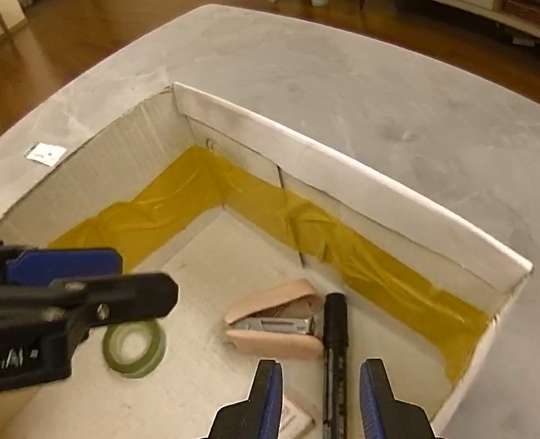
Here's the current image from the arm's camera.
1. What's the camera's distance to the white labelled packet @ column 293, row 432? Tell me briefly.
19.3cm, roughly.
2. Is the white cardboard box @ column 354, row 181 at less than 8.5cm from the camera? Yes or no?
no
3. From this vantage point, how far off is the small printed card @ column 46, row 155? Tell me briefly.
Around 47.1cm.
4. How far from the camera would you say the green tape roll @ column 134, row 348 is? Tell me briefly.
Approximately 25.6cm.
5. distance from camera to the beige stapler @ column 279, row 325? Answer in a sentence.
It's roughly 23.1cm from the lens.
